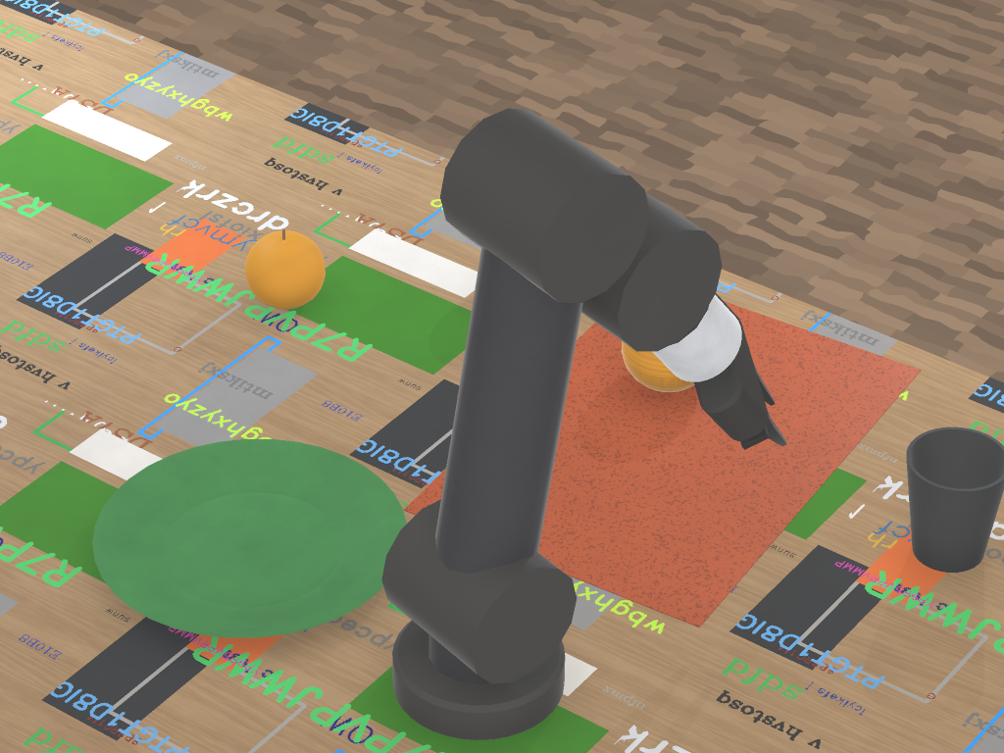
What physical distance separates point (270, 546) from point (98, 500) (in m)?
0.157

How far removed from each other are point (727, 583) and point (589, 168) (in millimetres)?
490

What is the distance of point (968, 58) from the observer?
14.864 ft

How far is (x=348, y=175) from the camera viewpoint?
3021 mm

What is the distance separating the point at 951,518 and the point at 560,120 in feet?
6.386

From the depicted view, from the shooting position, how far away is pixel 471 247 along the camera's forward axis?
2.927m

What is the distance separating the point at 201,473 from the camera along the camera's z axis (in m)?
2.639

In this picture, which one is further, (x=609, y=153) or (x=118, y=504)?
(x=609, y=153)

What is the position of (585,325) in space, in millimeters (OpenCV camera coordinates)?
(74, -45, 2831)

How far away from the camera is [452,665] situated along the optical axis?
239.7 cm

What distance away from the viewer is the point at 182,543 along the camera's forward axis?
2578mm

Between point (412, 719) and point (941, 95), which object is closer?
point (412, 719)

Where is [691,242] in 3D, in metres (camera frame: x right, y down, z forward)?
(0.135, -0.095, 2.300)

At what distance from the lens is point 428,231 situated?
294.7 cm

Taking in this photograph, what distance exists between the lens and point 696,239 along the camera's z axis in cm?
230.2

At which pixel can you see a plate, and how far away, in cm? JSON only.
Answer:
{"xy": [247, 537], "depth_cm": 258.5}

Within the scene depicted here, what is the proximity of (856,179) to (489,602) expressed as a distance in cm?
205.5

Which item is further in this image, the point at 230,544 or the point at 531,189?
the point at 230,544
